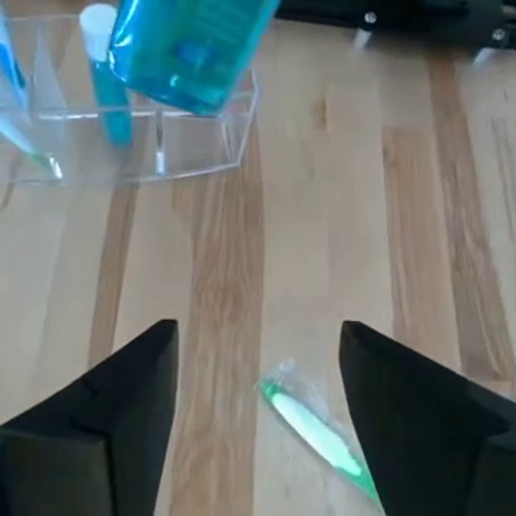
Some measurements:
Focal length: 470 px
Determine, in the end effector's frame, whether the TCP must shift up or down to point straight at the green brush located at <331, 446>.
down
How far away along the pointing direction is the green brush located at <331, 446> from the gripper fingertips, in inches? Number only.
4.4
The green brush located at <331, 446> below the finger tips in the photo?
yes
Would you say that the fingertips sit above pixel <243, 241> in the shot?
no
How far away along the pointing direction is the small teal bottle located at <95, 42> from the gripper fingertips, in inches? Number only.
7.1
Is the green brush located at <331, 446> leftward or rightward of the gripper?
right
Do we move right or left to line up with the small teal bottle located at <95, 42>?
left
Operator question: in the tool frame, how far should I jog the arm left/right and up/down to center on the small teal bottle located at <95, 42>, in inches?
3.0 left / 3.1 up
